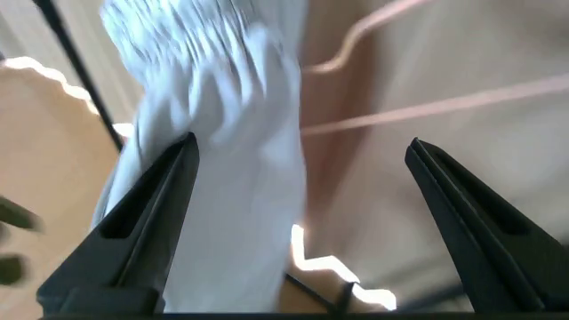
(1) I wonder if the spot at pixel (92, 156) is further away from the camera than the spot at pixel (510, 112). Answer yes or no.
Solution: Yes.
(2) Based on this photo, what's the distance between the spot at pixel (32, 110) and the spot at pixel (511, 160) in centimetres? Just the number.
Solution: 171
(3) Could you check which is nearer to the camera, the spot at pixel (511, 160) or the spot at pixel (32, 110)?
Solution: spot at pixel (511, 160)
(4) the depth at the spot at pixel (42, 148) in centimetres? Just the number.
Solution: 118
